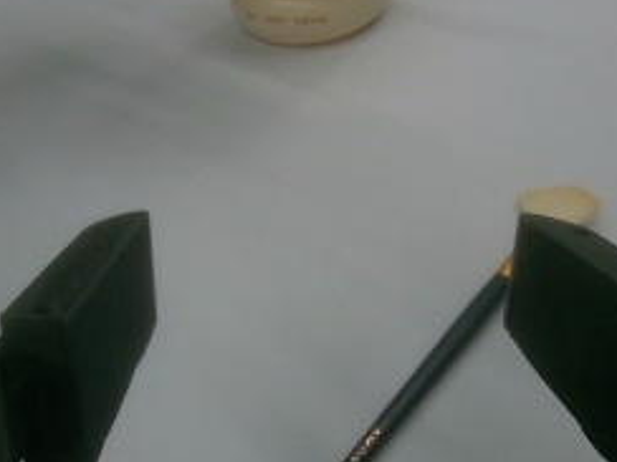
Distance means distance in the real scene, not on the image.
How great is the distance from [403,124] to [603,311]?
201 millimetres

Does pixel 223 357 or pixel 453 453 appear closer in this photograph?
pixel 453 453

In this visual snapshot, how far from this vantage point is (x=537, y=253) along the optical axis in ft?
0.31

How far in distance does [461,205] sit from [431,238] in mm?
22

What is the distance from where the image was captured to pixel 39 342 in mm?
67

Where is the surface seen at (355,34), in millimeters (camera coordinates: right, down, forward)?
(28, -121, 332)

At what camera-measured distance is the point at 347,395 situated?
18.0cm

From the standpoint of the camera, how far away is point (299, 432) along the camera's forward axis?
174 millimetres

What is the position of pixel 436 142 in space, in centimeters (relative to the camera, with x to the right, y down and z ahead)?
(5.9, -4.1, 25.8)

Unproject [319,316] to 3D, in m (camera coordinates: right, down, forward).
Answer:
(0.004, 0.031, 0.202)

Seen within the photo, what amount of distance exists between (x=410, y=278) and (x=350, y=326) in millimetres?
30

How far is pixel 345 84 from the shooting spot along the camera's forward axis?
0.981 ft

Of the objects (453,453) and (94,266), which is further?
(453,453)

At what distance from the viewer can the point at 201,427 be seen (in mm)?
178

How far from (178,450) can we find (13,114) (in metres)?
0.24

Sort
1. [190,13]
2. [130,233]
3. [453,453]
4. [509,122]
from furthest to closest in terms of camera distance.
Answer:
[190,13]
[509,122]
[453,453]
[130,233]

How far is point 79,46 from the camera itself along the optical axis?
1.211 feet

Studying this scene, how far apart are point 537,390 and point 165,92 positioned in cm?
24.7

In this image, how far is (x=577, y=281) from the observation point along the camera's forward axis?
0.08 metres

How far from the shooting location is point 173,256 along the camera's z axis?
0.23 m

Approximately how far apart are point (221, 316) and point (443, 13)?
0.24 m

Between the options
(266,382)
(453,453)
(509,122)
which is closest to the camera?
(453,453)
